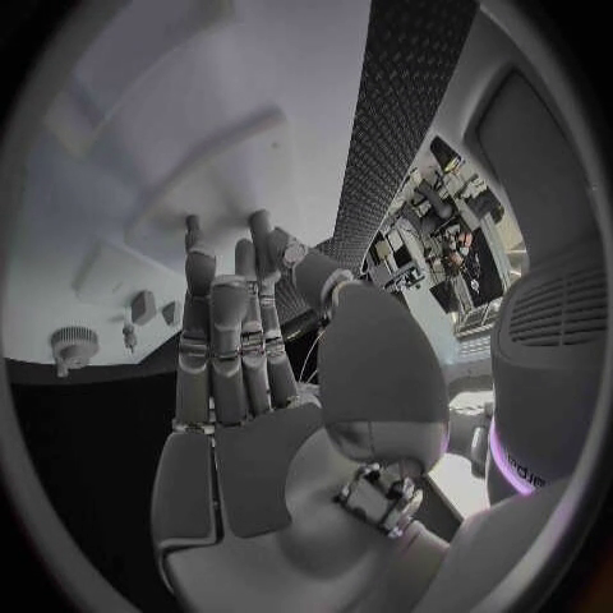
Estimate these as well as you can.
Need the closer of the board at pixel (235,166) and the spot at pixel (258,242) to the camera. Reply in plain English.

Depth-wise, of the board at pixel (235,166) and the spot at pixel (258,242), the nearer is the board at pixel (235,166).

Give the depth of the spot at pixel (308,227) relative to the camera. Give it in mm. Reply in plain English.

Looking through the camera, the spot at pixel (308,227) is about 183 millimeters away.

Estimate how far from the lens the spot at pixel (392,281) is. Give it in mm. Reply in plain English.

As far as I can tell, the spot at pixel (392,281) is 1291 millimeters from the camera.

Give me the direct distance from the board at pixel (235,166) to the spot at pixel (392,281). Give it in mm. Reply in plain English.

The board at pixel (235,166) and the spot at pixel (392,281) are 1446 millimeters apart.

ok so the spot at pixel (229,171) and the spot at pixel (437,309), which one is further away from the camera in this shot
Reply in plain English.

Of the spot at pixel (229,171) and the spot at pixel (437,309), the one farther from the camera is the spot at pixel (437,309).

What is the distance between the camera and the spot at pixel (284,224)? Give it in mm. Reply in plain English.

In this image, the depth of the spot at pixel (284,224) is roughly 154 millimeters.

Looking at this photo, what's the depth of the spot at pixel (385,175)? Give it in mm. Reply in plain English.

The range from the camera to the spot at pixel (385,175) is 162 millimeters.

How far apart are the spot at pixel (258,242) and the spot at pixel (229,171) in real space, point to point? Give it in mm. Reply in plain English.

The distance from the spot at pixel (258,242) to the spot at pixel (229,171) is 44 millimeters.

